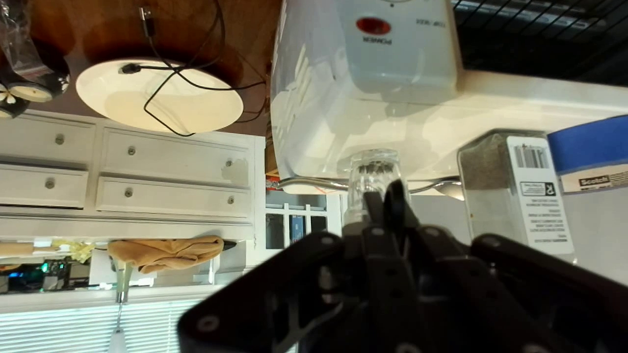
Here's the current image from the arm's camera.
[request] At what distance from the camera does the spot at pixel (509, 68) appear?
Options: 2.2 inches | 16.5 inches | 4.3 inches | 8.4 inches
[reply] 16.5 inches
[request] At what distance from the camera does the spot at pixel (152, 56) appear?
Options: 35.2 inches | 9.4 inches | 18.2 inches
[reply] 18.2 inches
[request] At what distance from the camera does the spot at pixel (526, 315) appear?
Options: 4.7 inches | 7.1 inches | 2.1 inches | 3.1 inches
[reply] 3.1 inches
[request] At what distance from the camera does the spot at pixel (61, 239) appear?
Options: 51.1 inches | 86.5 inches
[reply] 51.1 inches
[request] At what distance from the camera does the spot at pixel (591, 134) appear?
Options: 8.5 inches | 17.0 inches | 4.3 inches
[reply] 8.5 inches
